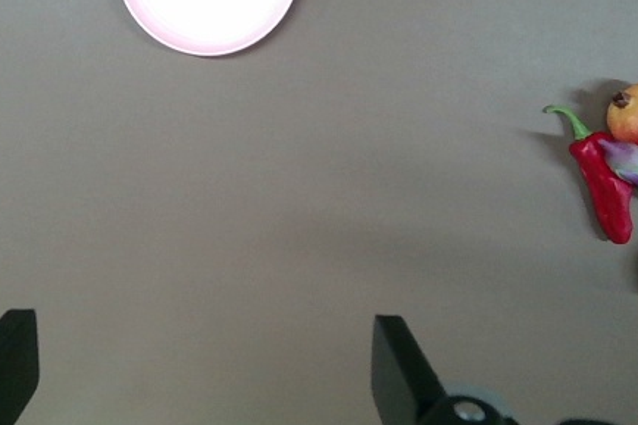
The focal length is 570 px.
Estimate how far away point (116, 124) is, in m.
0.656
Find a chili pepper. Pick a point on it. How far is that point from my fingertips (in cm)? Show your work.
Where the fingertips would meet: at (205, 348), depth ≈ 16.4 cm
Chili pepper: at (610, 193), depth ≈ 61.8 cm
Ahead = object depth − fingertip depth = 61.8 − 16.4 = 45.4 cm
Right of the fingertips ≈ 41.4 cm
Down from the fingertips ≈ 0.4 cm
Straight-line distance = √(ahead² + right² + down²) = √(45.4² + 41.4² + 0.4²) = 61.4 cm
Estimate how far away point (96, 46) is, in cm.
64.3
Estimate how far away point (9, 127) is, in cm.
65.9
